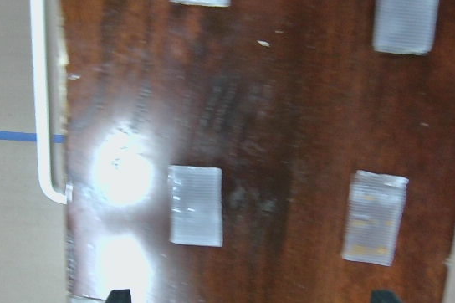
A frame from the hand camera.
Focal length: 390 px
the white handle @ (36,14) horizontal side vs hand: left
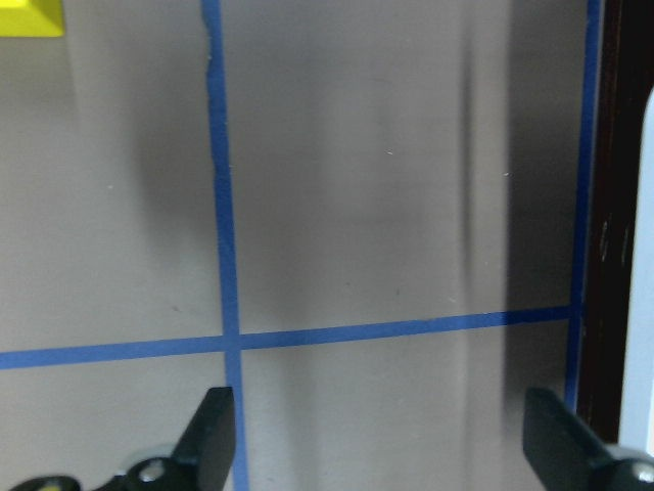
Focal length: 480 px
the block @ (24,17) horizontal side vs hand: left
